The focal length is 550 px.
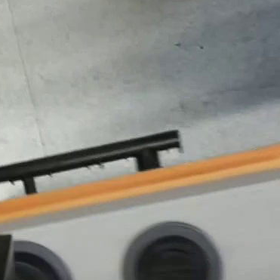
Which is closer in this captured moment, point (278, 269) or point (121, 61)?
point (278, 269)

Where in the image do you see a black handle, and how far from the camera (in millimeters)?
[45,166], 344 millimeters

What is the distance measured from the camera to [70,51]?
0.885m

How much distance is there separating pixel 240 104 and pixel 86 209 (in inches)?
24.34

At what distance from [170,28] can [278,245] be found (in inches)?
25.42

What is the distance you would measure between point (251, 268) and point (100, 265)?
7.4cm

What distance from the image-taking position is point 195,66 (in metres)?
0.877

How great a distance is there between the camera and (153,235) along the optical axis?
275 millimetres

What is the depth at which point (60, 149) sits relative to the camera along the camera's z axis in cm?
87.8

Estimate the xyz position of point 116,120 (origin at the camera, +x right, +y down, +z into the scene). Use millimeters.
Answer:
(-38, -30, 877)

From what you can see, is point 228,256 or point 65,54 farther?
point 65,54

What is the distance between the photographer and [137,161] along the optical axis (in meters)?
0.352

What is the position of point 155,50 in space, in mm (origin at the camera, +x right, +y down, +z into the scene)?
(21, -138, 880)

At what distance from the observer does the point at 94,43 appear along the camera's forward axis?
2.901ft

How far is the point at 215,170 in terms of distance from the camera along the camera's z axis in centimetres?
29.2

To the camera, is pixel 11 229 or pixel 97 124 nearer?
pixel 11 229

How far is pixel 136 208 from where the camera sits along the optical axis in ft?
0.916

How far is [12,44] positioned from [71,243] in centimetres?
66.7
